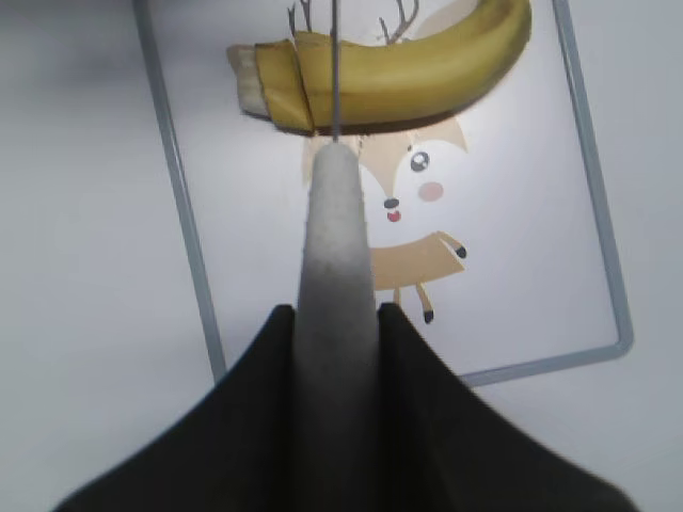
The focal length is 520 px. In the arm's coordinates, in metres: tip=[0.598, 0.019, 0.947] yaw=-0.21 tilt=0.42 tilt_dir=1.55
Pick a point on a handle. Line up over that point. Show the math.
Handle: pixel (339, 277)
Where the gripper would land: (338, 345)
Error right in the image: about 0.001 m
Error up in the image: about 0.018 m
Image right, in the arm's axes = (cos(yaw), sin(yaw)) = (cos(-0.21), sin(-0.21)) = (0.978, -0.208)
Image up, in the arm's axes = (-sin(yaw), cos(yaw)) = (0.208, 0.978)
Move = error right * image right + error up * image up = 0.001 * (0.978, -0.208) + 0.018 * (0.208, 0.978) = (0.005, 0.017) m
Target = tip + move = (0.598, 0.019) + (0.005, 0.017) = (0.603, 0.036) m
Length of the move = sqrt(0.005^2 + 0.017^2) = 0.018 m
Already lined up (within 0.02 m)? 0.018 < 0.02, so yes
